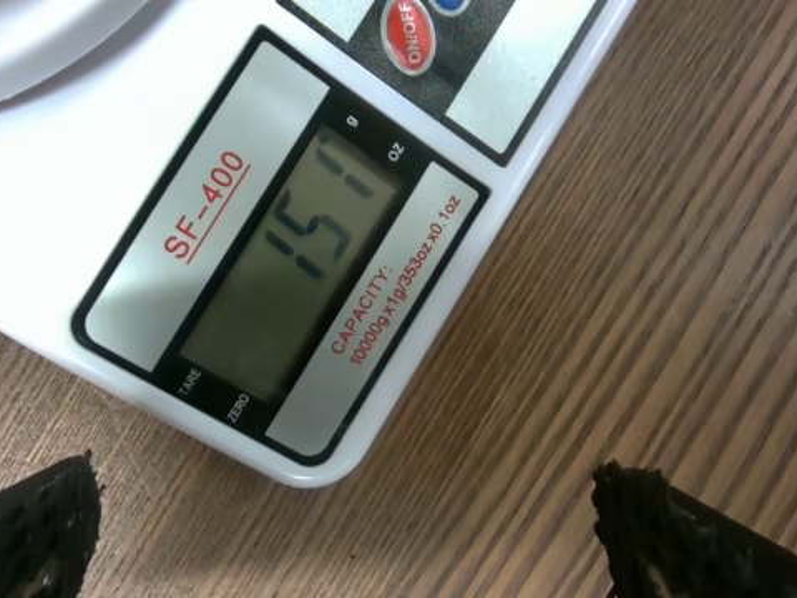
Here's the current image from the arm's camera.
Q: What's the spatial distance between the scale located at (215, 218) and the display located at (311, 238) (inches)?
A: 0.7
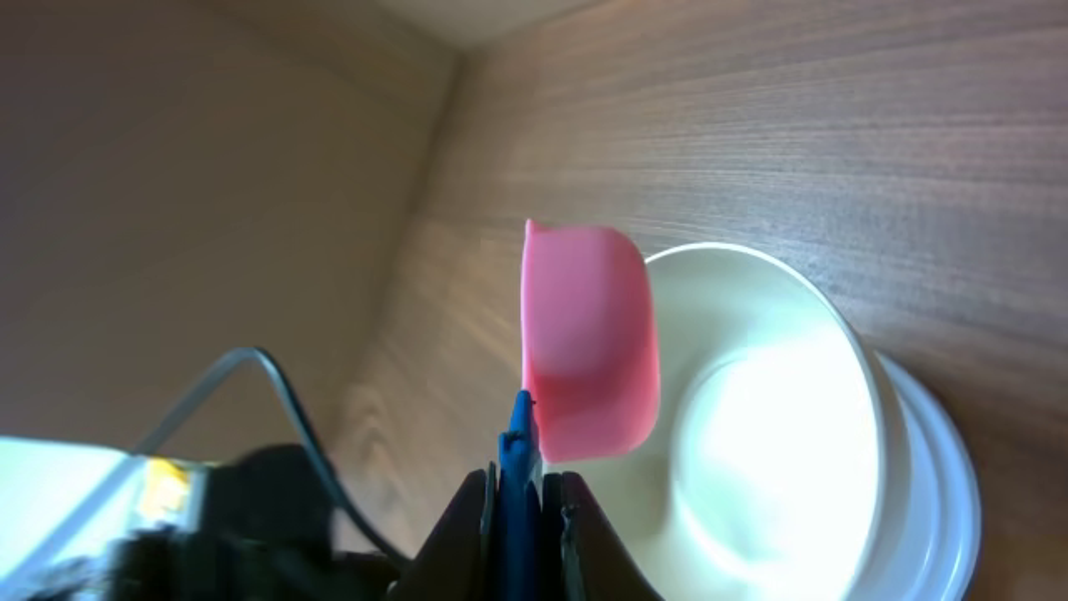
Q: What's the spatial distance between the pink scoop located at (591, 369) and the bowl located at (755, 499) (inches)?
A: 6.5
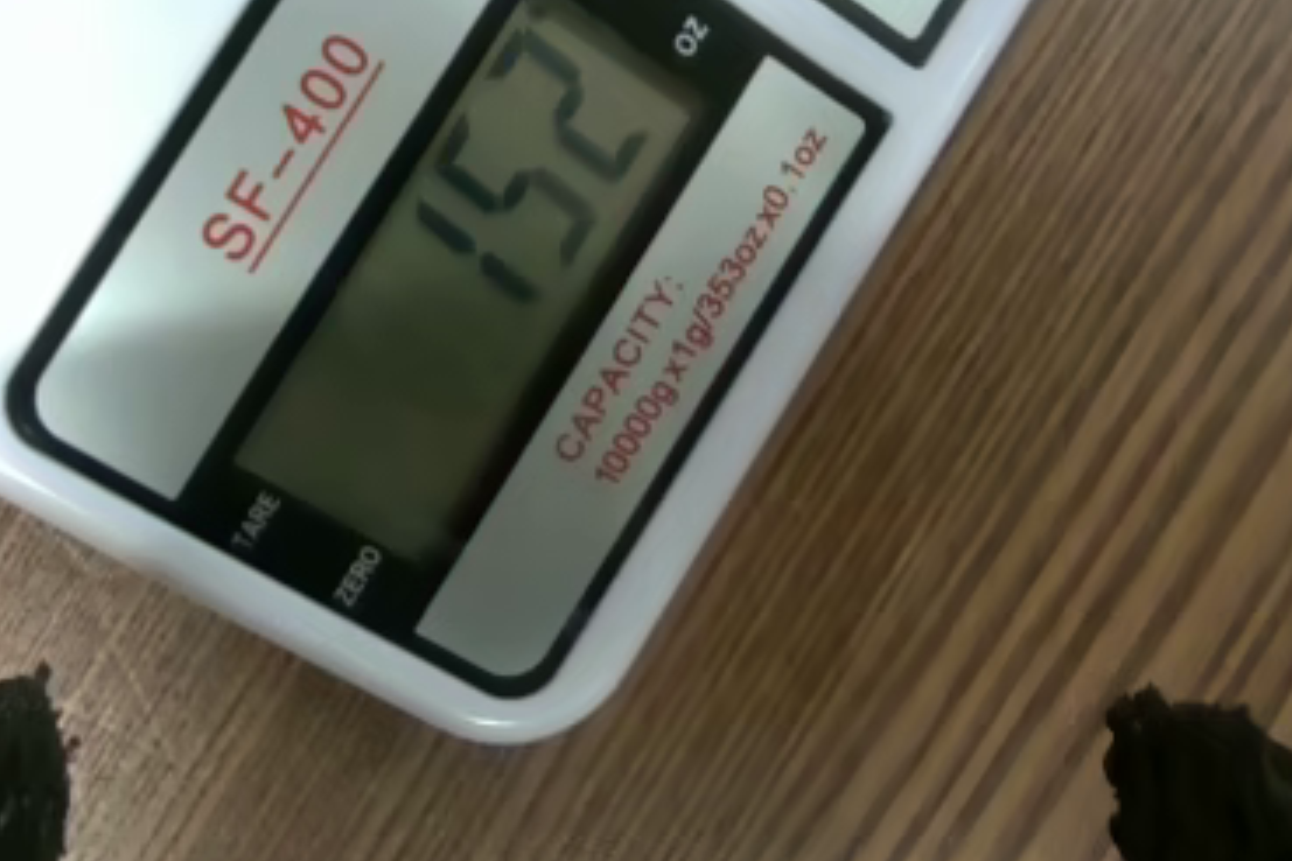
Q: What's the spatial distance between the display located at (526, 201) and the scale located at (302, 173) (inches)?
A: 0.8
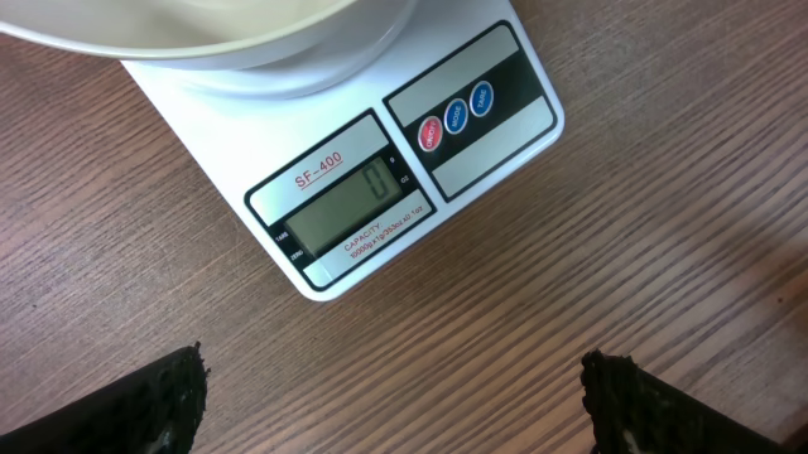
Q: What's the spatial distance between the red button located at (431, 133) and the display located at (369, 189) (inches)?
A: 1.5
